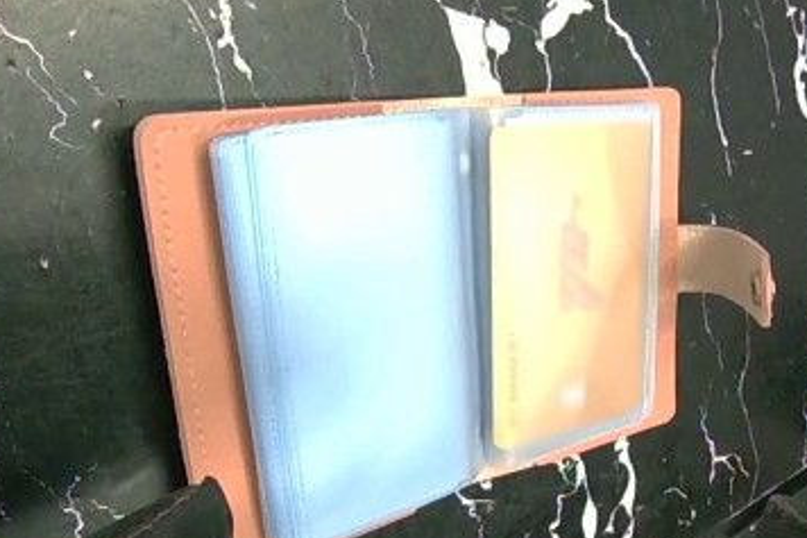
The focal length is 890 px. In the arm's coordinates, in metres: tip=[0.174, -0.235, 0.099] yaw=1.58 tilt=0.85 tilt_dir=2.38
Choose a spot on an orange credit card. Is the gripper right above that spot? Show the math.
Orange credit card: pixel (572, 198)
Where the gripper would land: (301, 407)
Error right in the picture ≈ 0.081 m
Error up in the picture ≈ 0.042 m
Picture right, in the arm's axes = (cos(yaw), sin(yaw)) = (cos(1.58), sin(1.58)) = (-0.009, 1.000)
Picture up, in the arm's axes = (-sin(yaw), cos(yaw)) = (-1.000, -0.009)
Move = error right × picture right + error up × picture up = 0.081 × (-0.009, 1.000) + 0.042 × (-1.000, -0.009) = (-0.043, 0.081) m
Target = tip + move = (0.174, -0.235) + (-0.043, 0.081) = (0.131, -0.154) m
Length of the move = √((-0.043)² + 0.081²) = 0.092 m
Lined up (within 0.02 m)? 0.092 ≥ 0.02, so no
